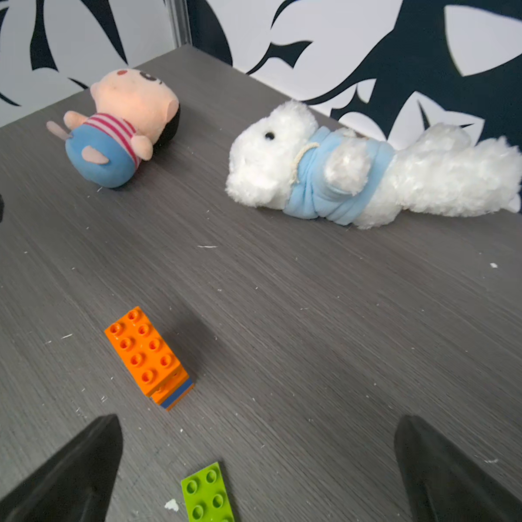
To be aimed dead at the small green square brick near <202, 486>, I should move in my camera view down.
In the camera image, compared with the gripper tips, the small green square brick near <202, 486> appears lower.
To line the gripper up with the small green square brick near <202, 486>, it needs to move 5.3 cm left.
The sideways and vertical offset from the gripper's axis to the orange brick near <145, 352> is 9.7 cm left and 7.2 cm down.
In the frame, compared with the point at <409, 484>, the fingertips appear higher.
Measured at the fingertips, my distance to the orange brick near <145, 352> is 16.5 cm.
